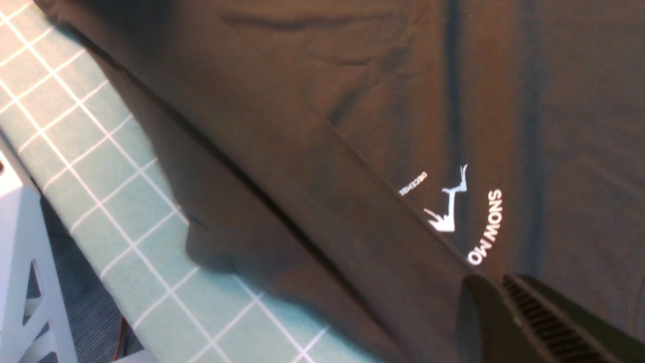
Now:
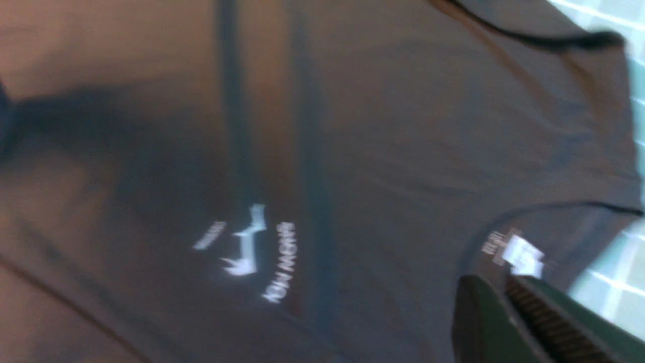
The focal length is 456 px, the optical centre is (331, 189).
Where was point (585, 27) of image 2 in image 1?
out of view
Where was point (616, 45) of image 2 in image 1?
out of view
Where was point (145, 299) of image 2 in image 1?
[344, 228]
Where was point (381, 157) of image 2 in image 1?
[612, 145]
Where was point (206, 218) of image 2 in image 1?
[411, 165]
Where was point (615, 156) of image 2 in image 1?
out of view
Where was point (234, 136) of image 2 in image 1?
[452, 91]
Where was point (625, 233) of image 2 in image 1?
out of view
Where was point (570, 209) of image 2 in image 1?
out of view
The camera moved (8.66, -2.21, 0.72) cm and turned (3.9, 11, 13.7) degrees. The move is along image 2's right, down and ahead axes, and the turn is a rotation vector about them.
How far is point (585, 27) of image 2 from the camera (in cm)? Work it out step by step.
Same point in image 1: out of view, so can't triangulate
Estimated depth ≈ 40.4 cm
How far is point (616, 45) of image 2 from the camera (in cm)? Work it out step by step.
Same point in image 1: out of view, so can't triangulate
Estimated depth ≈ 39.3 cm
